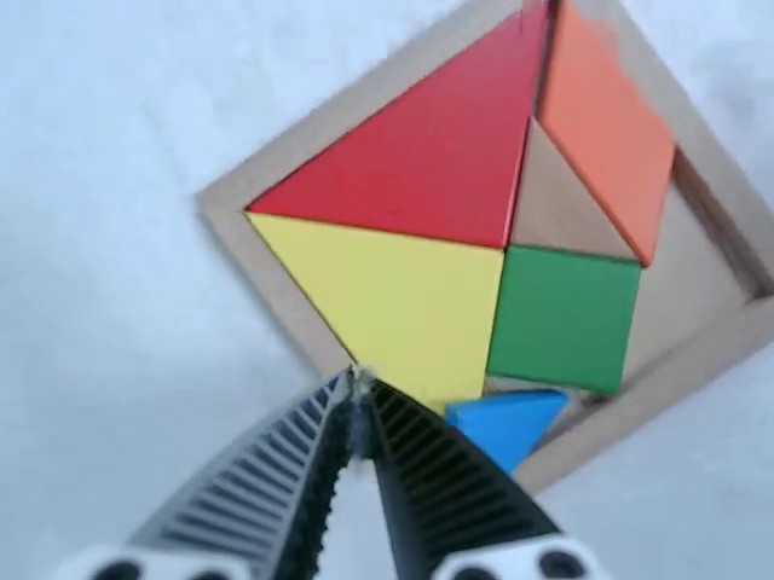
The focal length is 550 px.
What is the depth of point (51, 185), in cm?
14.5
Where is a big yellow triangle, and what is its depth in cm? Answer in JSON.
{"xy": [406, 301], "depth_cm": 13.5}
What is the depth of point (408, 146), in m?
0.13
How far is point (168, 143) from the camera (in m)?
0.14
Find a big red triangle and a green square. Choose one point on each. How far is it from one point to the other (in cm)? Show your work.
Big red triangle: pixel (428, 168), depth: about 13.3 cm
Green square: pixel (565, 305), depth: about 13.3 cm
Offset across the image: about 4.7 cm
Depth offset = 13.3 - 13.3 = 0.0 cm
Straight-line distance = sqrt(offset across the image^2 + depth offset^2) = sqrt(4.7^2 + 0.0^2) = 4.7 cm
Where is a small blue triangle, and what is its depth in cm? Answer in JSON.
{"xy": [506, 425], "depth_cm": 13.4}
